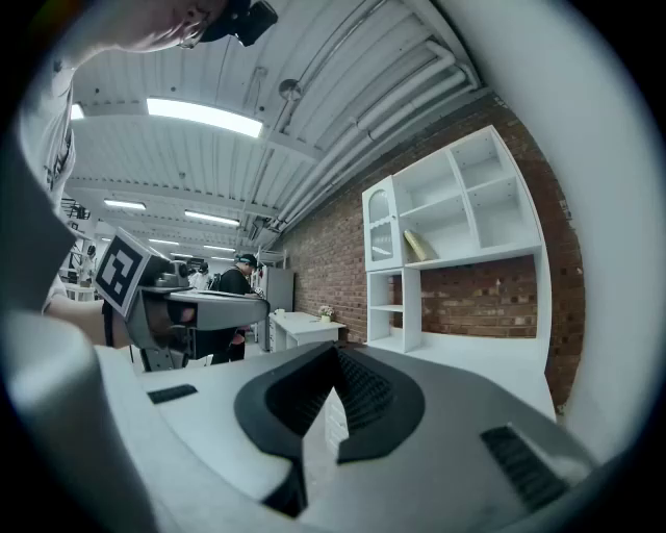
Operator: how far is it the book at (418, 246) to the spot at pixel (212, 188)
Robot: Looks like 3.46m.
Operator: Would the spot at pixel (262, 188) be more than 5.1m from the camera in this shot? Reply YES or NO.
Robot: NO
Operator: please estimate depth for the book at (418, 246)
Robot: About 0.83m.
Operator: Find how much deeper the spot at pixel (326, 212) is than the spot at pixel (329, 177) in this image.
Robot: About 0.49m.
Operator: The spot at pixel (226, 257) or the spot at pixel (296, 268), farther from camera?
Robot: The spot at pixel (226, 257) is more distant.
